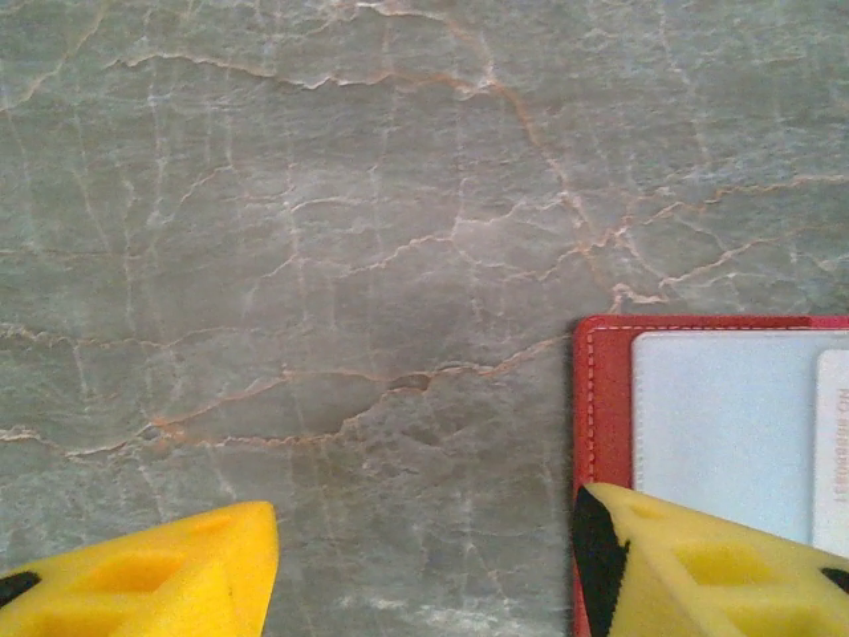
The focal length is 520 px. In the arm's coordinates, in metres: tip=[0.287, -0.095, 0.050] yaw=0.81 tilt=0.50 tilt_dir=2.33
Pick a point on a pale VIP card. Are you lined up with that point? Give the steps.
Pale VIP card: at (832, 365)
Where the gripper would land: (422, 461)
Error right in the image ~ 0.105 m
Error up in the image ~ 0.022 m
Image right, in the arm's axes = (cos(yaw), sin(yaw)) = (cos(0.81), sin(0.81)) = (0.689, 0.724)
Image up, in the arm's axes = (-sin(yaw), cos(yaw)) = (-0.724, 0.689)
Move = error right * image right + error up * image up = 0.105 * (0.689, 0.724) + 0.022 * (-0.724, 0.689) = (0.056, 0.091) m
New position = tip + move = (0.287, -0.095) + (0.056, 0.091) = (0.343, -0.004) m
Length of the move = sqrt(0.056**2 + 0.091**2) = 0.107 m
Lined up (within 0.02 m)? 0.107 >= 0.02, so no
